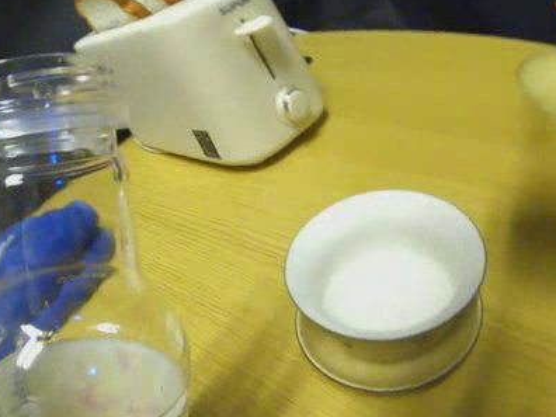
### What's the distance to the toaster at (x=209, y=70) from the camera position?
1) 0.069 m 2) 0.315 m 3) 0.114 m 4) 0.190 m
2) 0.315 m

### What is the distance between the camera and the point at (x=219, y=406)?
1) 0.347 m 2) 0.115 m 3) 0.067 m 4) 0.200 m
4) 0.200 m

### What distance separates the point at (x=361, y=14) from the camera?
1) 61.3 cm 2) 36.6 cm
1) 61.3 cm

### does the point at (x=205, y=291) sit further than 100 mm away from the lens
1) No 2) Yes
2) Yes

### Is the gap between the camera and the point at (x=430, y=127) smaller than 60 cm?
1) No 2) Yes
2) Yes

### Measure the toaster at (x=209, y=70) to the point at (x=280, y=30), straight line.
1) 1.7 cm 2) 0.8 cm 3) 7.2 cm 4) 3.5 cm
3) 7.2 cm

